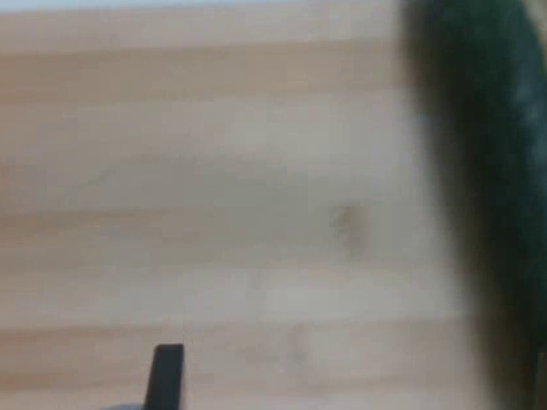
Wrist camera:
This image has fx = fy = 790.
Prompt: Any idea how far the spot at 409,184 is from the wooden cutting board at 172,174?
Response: 95 millimetres.

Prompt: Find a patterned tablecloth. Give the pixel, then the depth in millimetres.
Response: I can't spot any patterned tablecloth.

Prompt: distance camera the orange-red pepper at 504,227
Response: I can't find the orange-red pepper in this picture.

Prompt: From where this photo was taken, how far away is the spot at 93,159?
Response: 321 millimetres.

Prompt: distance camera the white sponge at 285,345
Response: I can't see the white sponge here.

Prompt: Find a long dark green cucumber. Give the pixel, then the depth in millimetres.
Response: 524,174, 288 millimetres

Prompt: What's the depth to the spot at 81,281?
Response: 308 millimetres.

